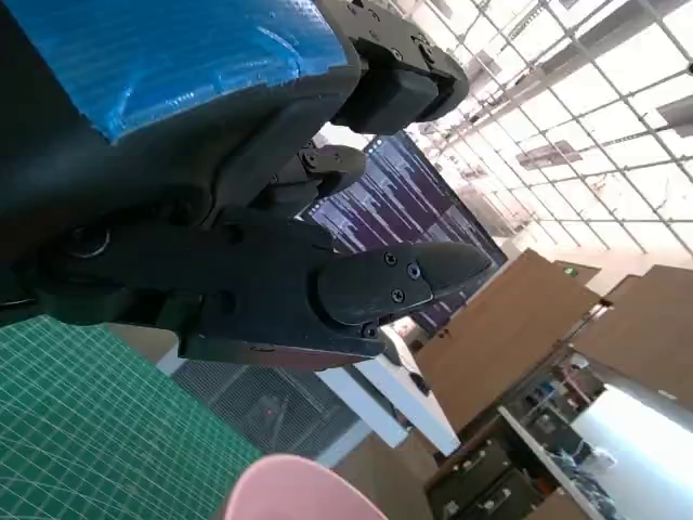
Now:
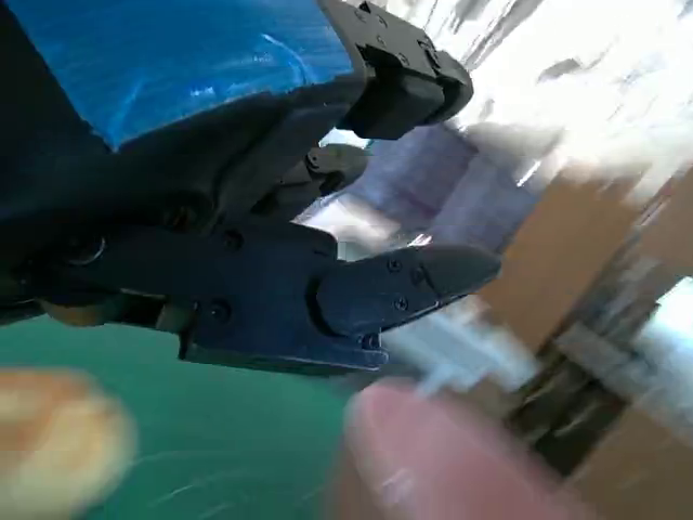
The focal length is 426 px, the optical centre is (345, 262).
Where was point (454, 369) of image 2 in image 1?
[384, 423]
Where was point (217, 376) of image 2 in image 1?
[72, 370]
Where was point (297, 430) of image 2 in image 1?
[158, 459]
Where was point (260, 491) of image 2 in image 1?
out of view
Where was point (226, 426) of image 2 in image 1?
[51, 438]
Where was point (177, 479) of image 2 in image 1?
out of view
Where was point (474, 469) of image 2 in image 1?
out of view
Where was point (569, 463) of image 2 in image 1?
out of view
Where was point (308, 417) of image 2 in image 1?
[182, 444]
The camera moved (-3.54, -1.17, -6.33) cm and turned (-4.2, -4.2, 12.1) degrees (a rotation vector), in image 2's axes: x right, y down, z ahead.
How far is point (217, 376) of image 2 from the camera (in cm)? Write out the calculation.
Same point in image 1: (72, 370)
Lens distortion: small
With the camera's turn undone = (72, 370) rotated by (4.2, 4.2, -12.1) degrees = (142, 382)
Shift in x = 142 − 217 = -75 px
Pixels from centre = 142 − 345 = -203 px
Depth = (focal length × move right − pixels from centre × move ahead) / shift = (426 × (-3.54) − (-203) × (-6.33)) / (-75) = (-1508.04 − 1284.99) / (-75) = -2793.03 / (-75) = 37.2 cm
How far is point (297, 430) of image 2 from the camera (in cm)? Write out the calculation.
Same point in image 1: (158, 459)
Lens distortion: small
With the camera's turn undone = (158, 459) rotated by (4.2, 4.2, -12.1) degrees = (238, 447)
Shift in x = 238 − 297 = -59 px
Pixels from centre = 238 − 345 = -107 px
Depth = (focal length × move right − pixels from centre × move ahead) / shift = (426 × (-3.54) − (-107) × (-6.33)) / (-59) = (-1508.04 − 677.31) / (-59) = -2185.35 / (-59) = 37.0 cm
